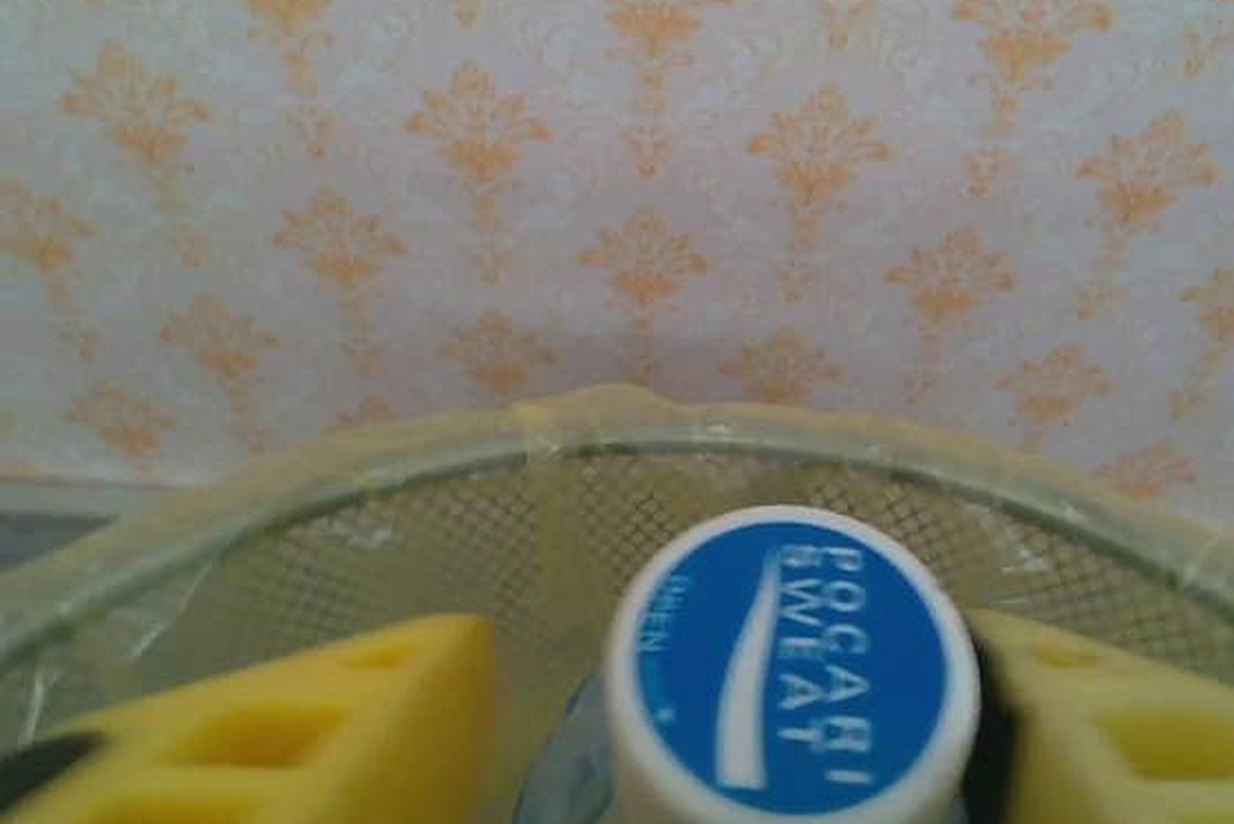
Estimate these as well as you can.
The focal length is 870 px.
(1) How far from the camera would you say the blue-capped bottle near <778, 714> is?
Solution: Around 75 mm.
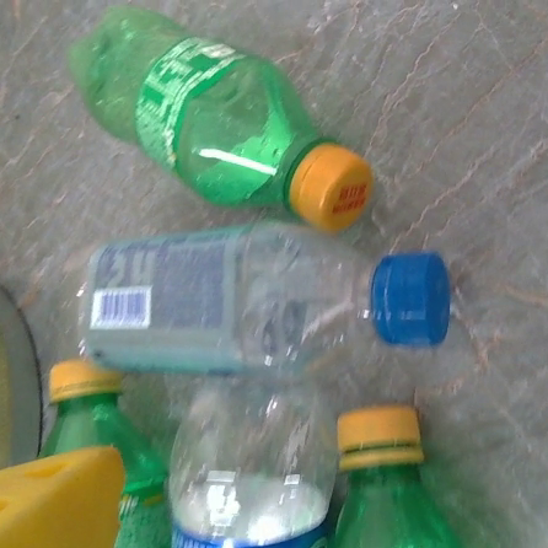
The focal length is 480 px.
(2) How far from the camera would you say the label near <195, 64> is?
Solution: Around 181 mm.
